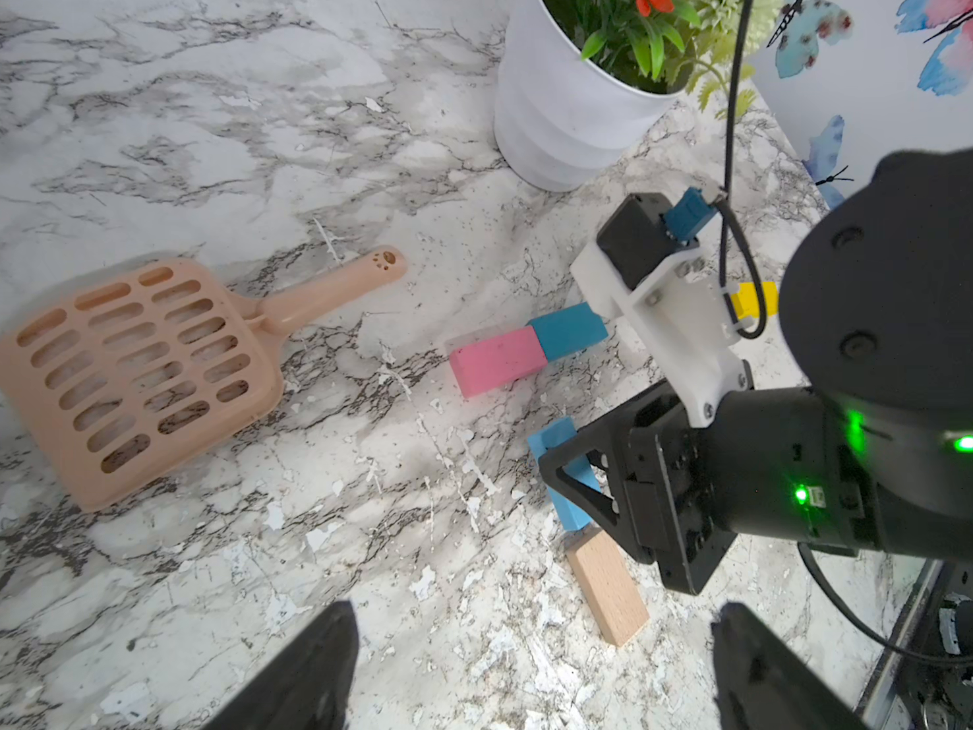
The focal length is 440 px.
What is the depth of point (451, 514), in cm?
26.5
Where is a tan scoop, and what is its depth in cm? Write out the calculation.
Position in the image: (148, 367)
Opposite edges: (160, 258), (257, 418)
Size in pixels = sqrt((257 - 160)^2 + (418 - 258)^2) = 187 px
Physical size ≈ 8.8 cm
Depth = focal length * physical size / size in pixels = 440 * 8.8 / 187 = 20.7 cm
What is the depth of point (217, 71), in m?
0.28
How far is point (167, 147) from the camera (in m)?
0.26
